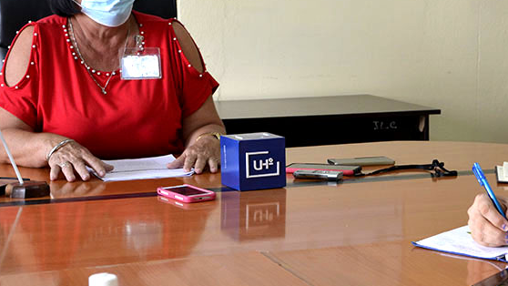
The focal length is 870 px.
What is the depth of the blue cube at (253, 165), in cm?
209.0
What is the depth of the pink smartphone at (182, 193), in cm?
196.3
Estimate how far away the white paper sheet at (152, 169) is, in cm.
229.3
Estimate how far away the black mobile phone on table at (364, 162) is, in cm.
239.6
